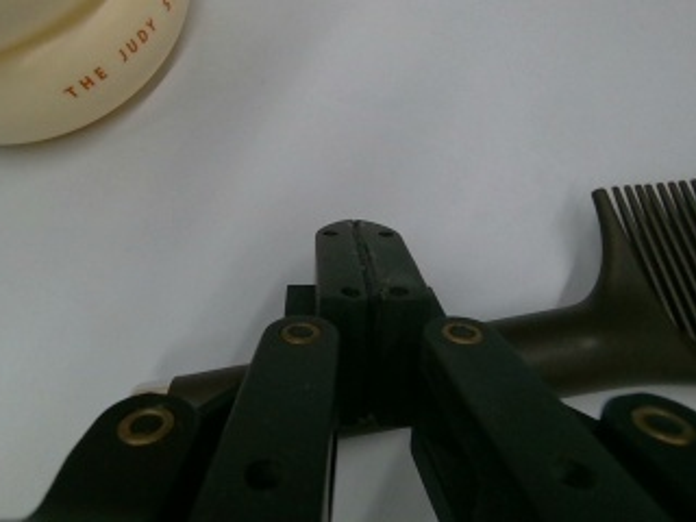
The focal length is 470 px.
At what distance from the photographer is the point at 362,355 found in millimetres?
80

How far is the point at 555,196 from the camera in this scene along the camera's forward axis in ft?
0.419

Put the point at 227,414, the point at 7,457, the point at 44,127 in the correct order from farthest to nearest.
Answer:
the point at 44,127 → the point at 7,457 → the point at 227,414

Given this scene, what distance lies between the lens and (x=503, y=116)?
0.137 metres

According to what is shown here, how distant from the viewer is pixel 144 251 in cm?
12.6

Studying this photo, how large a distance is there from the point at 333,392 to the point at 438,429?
2.1 centimetres

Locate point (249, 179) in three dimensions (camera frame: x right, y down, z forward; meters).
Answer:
(-0.028, -0.023, 0.133)

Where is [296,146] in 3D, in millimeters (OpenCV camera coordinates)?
(-15, -33, 136)

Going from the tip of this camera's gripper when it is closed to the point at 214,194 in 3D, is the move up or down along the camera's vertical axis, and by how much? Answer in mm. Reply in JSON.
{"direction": "up", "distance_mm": 21}

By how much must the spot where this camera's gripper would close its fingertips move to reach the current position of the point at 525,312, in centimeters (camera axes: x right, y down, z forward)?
(3.9, 1.0, 0.6)

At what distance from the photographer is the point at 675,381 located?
0.307 ft

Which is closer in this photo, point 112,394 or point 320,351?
point 320,351

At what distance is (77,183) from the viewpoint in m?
0.134

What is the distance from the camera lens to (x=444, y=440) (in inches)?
2.78

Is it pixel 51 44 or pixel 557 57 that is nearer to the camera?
pixel 51 44

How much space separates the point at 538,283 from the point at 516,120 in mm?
48

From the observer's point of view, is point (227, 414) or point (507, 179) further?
point (507, 179)

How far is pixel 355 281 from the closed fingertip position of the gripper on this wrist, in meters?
0.029

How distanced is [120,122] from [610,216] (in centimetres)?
14.0

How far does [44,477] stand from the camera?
0.352 feet

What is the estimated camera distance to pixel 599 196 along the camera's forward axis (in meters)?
0.123

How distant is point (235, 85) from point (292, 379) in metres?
0.111

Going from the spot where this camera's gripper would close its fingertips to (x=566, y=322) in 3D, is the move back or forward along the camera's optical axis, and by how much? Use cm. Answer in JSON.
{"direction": "back", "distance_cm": 1.7}

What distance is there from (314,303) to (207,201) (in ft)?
0.192

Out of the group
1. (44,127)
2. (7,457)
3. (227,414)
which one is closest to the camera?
(227,414)

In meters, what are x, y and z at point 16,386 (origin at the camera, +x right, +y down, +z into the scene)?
(-0.084, 0.032, 0.114)

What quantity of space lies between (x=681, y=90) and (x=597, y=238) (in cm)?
5.4
